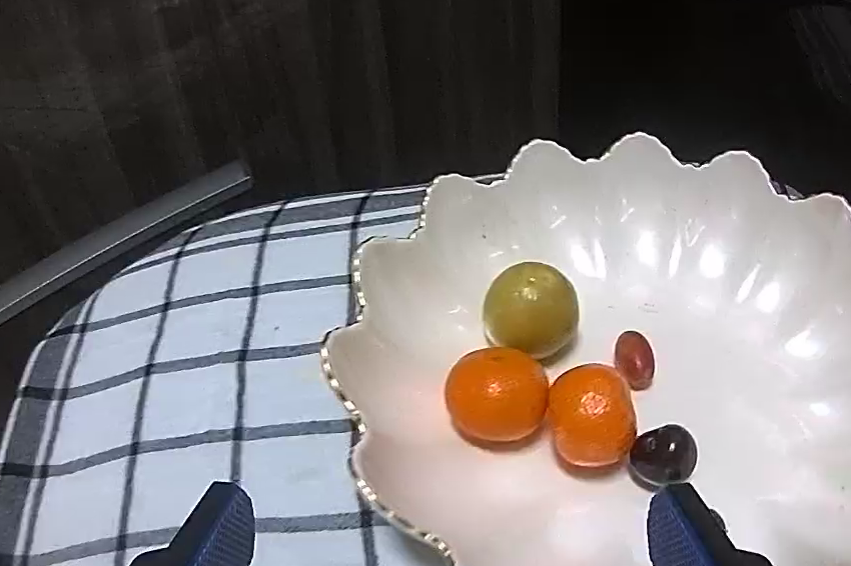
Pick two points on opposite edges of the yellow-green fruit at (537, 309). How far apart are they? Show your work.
Actual span ≈ 4.6 cm
Endpoints: (487, 293), (576, 322)
Span in pixels = √((576 − 487)² + (322 − 293)²) = 94 px
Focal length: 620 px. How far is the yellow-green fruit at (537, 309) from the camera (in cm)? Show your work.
Distance from the camera = focal length × actual span / span in pixels = 620 × 4.6 / 94 = 30.3 cm
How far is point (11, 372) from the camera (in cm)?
52.5
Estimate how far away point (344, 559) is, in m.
0.250
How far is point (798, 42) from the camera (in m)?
0.443
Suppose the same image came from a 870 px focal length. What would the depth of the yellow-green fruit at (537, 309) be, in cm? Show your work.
Distance from the camera = focal length × actual span / span in pixels = 870 × 4.6 / 94 = 42.6 cm
